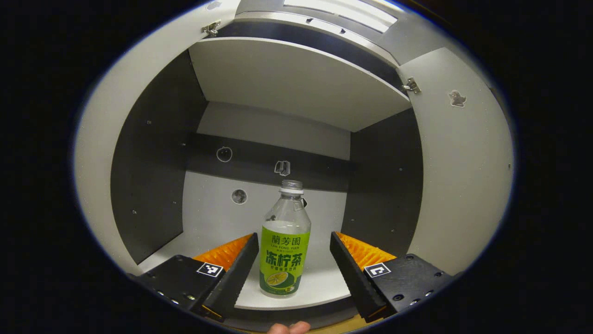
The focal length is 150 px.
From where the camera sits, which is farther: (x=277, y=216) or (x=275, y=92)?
(x=275, y=92)

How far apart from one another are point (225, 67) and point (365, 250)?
1.253 ft

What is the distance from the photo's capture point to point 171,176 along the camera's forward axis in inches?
9.03

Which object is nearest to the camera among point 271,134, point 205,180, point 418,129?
point 418,129

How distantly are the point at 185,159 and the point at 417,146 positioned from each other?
0.528 meters

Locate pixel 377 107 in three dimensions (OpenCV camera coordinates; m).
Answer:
(0.187, -0.169, 0.298)

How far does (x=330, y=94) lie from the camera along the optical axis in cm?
28.8

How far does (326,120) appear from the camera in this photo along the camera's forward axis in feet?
1.382

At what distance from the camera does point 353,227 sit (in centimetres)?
39.2

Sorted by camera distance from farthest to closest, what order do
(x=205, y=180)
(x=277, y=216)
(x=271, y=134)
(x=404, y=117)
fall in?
(x=271, y=134), (x=205, y=180), (x=404, y=117), (x=277, y=216)

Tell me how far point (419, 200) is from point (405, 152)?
122 mm

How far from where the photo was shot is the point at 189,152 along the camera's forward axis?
0.307 m

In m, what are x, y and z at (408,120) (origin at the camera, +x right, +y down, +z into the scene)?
(0.246, -0.125, 0.254)

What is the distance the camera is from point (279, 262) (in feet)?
0.457

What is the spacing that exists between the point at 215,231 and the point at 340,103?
1.589 feet

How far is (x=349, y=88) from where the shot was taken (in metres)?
0.254

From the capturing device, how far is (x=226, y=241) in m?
0.328

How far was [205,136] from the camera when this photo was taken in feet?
1.080

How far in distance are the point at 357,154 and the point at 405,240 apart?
0.314 m

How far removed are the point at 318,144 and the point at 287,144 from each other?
0.094 meters

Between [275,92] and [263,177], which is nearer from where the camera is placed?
[275,92]

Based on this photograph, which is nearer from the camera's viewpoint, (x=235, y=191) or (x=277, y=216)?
(x=277, y=216)

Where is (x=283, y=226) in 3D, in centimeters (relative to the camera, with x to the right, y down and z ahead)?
(-1.7, 6.7, 14.7)
